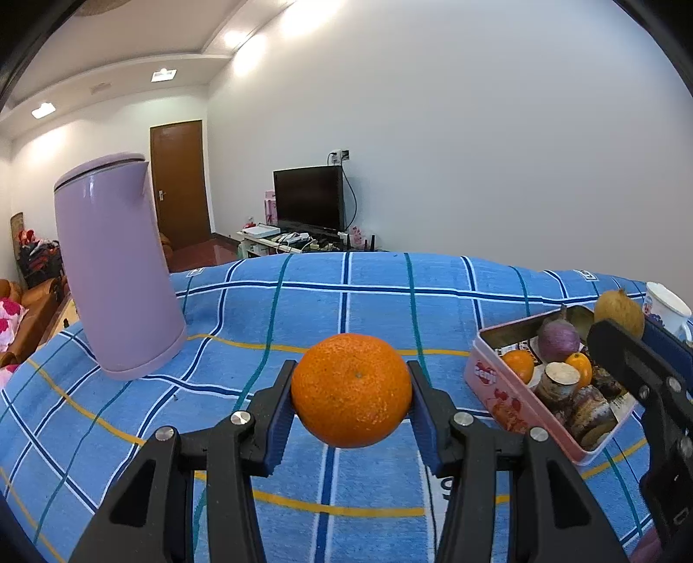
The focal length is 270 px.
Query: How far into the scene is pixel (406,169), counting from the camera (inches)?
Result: 53 in
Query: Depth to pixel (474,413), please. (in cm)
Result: 18 cm
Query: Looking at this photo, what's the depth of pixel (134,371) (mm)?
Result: 209 mm
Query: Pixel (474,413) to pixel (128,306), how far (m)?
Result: 0.33 m
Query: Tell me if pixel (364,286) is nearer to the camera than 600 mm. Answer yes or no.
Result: Yes
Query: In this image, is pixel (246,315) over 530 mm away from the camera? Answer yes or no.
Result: No
